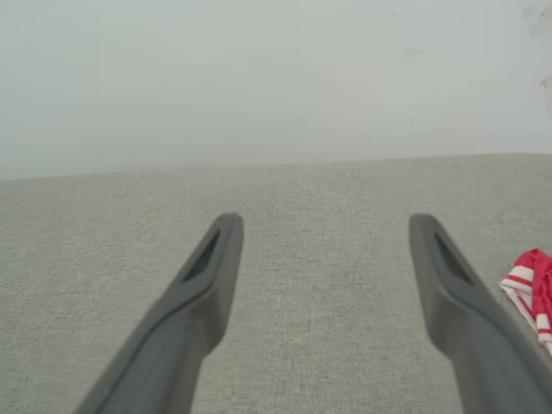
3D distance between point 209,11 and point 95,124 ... 10 in.
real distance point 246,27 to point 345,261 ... 16 in.
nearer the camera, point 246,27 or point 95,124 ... Point 246,27.
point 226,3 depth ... 22 in.
